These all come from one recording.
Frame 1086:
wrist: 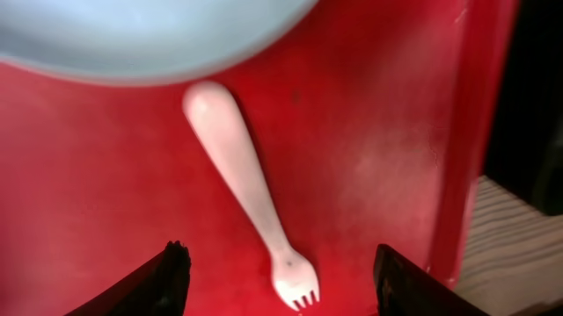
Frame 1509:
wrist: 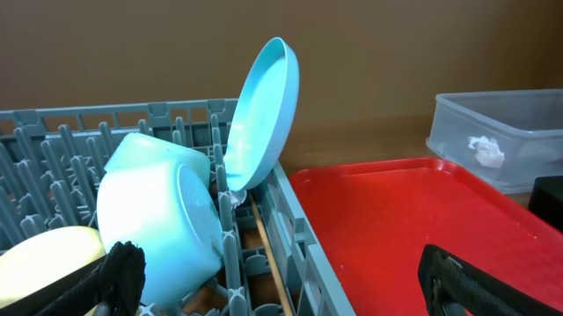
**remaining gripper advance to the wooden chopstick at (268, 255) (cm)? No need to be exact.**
Looks like 15 cm.

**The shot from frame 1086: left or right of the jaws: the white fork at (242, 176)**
That's left.

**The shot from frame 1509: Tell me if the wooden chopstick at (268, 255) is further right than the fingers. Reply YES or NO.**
NO

